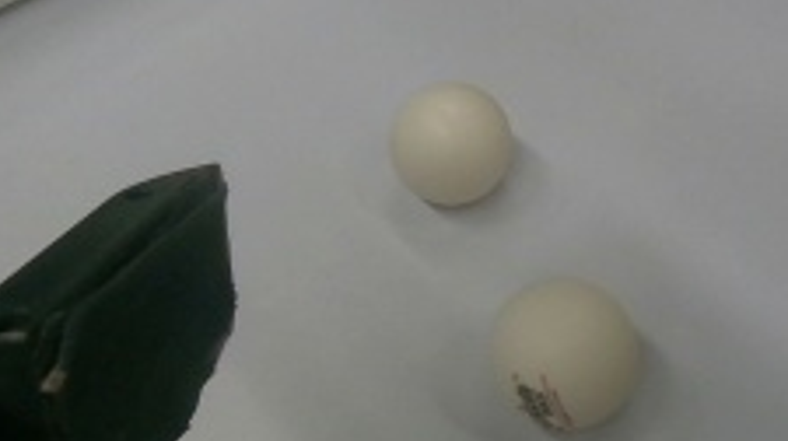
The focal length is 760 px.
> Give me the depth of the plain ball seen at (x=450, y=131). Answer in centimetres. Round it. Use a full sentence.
Seen from the camera, the plain ball seen at (x=450, y=131) lies at a depth of 23 cm.
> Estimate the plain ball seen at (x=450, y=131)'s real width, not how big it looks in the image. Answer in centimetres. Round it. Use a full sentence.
For the plain ball seen at (x=450, y=131), the width is 4 cm.
